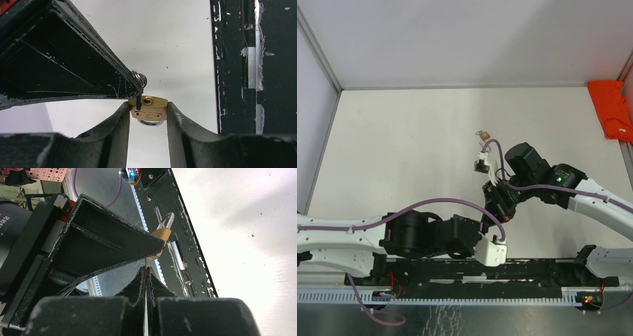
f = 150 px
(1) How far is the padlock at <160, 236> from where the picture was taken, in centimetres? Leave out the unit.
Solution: 15.2
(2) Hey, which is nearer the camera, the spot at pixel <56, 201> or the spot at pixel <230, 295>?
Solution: spot at pixel <56, 201>
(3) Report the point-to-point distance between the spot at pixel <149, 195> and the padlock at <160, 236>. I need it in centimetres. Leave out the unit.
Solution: 27.5
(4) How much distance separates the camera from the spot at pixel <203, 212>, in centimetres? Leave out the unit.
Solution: 30.5
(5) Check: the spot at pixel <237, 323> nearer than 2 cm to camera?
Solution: No
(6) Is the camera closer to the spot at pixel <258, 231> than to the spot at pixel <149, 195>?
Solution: Yes
